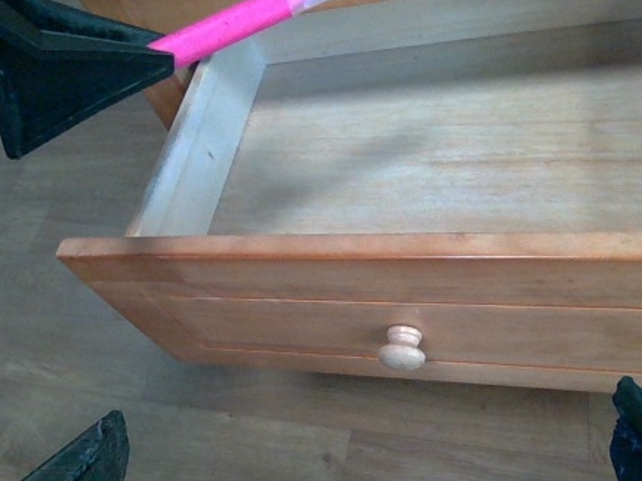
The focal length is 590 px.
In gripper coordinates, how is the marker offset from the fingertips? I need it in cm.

3.3 left; 4.8 up; 22.5 forward

